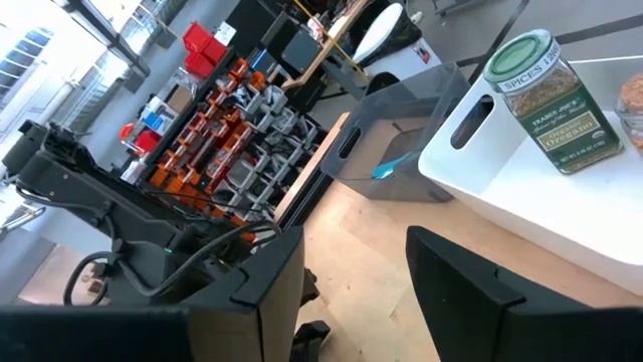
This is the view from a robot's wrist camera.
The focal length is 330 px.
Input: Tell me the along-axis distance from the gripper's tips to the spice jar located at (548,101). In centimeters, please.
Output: about 12.5 centimeters
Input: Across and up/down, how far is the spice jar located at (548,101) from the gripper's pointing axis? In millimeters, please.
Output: right: 140 millimeters; up: 32 millimeters
